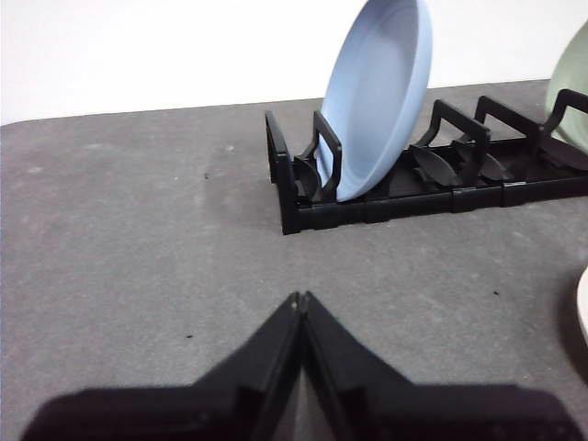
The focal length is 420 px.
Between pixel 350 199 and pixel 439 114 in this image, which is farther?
pixel 439 114

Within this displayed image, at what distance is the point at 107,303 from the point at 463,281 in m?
0.265

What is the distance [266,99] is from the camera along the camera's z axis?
2.359ft

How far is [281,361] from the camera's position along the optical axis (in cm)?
8.8

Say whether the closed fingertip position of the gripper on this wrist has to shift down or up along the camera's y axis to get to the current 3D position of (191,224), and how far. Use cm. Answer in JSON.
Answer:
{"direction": "up", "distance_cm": 2.4}

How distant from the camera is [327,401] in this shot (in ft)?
0.274

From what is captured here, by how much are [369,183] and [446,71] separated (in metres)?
0.507

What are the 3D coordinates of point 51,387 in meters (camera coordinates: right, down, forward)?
(-0.148, 0.099, 0.248)

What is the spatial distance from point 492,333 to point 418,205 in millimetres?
148

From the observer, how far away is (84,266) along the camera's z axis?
344 mm

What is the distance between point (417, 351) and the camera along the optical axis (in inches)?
10.31

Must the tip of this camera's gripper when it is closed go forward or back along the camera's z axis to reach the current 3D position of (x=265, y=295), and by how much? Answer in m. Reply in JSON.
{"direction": "forward", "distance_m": 0.177}

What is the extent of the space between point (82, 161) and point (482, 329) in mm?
486

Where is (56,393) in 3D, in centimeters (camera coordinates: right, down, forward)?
(-14.3, 10.1, 24.4)

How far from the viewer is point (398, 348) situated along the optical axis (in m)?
0.264

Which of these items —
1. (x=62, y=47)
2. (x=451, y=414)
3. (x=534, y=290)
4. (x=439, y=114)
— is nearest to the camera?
(x=451, y=414)

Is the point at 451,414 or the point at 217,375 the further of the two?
the point at 217,375

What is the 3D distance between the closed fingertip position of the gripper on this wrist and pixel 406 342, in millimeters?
159

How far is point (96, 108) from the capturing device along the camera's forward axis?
68.5 centimetres

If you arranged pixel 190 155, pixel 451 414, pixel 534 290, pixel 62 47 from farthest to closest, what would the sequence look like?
pixel 62 47 > pixel 190 155 > pixel 534 290 > pixel 451 414

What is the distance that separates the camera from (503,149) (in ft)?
1.610

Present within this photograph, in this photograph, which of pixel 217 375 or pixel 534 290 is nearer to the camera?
pixel 217 375

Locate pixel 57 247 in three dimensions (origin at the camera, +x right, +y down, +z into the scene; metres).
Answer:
(-0.213, 0.023, 0.368)

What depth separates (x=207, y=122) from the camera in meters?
0.633

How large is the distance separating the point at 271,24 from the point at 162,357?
22.16 inches

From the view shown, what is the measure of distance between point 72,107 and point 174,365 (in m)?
0.578

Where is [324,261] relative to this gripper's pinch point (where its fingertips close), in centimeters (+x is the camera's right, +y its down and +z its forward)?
(2.0, 0.6, 20.9)
